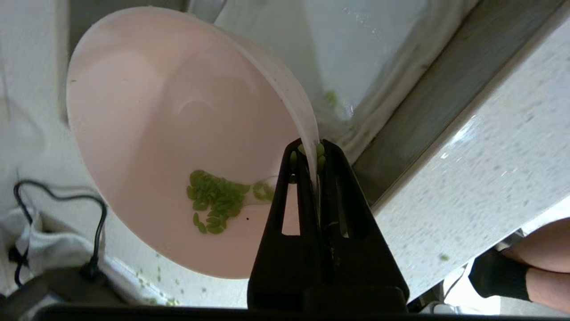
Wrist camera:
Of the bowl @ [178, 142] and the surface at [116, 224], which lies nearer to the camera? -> the bowl @ [178, 142]
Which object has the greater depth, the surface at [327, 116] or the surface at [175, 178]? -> the surface at [327, 116]
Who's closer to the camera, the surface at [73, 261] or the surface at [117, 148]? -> the surface at [117, 148]
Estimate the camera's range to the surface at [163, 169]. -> around 0.181 m
